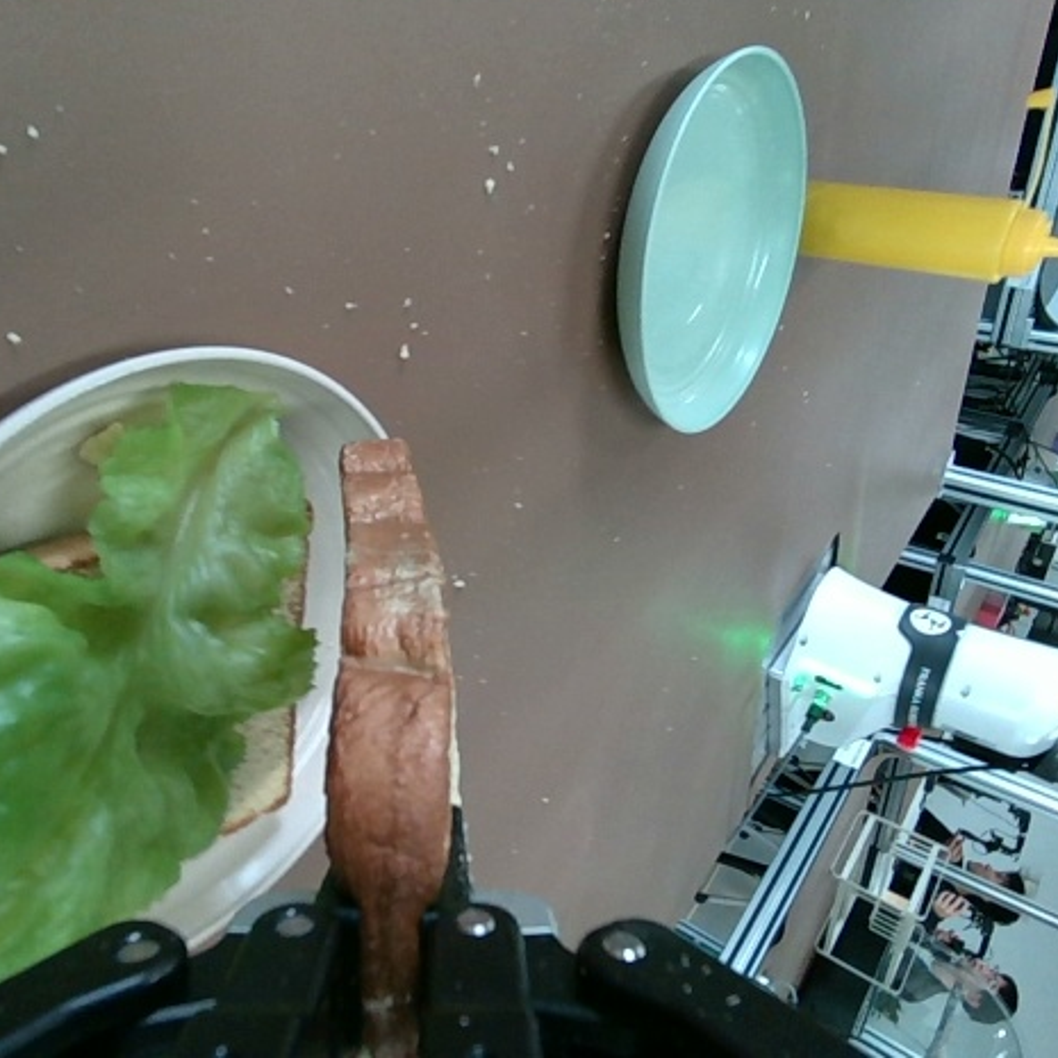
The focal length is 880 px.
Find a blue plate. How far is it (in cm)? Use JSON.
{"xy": [713, 221], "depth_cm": 48.6}
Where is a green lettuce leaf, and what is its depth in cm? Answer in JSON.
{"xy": [117, 681], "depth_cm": 22.6}
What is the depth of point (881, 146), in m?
0.698
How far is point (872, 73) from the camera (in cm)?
63.6
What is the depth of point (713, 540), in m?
0.651
